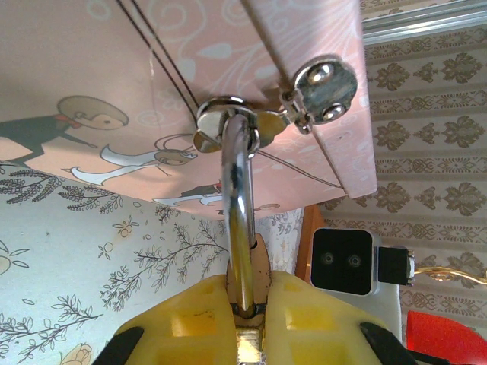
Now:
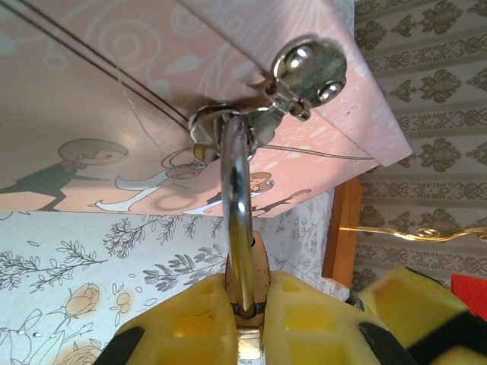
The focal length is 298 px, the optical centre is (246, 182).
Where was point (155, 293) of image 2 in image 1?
hidden
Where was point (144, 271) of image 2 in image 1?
hidden
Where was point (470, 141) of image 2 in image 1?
[418, 186]
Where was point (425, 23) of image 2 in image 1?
[380, 80]
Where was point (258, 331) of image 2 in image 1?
moved
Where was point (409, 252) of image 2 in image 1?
hidden
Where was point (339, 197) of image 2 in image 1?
[306, 233]
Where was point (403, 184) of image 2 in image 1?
[360, 222]
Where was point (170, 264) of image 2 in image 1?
hidden
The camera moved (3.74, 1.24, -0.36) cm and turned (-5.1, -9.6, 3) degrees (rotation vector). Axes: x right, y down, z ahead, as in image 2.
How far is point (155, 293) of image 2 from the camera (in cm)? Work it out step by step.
Same point in image 1: hidden, so can't triangulate
Depth by eye ≈ 20.9 cm
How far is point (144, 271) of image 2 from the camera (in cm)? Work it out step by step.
Same point in image 1: hidden, so can't triangulate
Depth by eye ≈ 20.1 cm
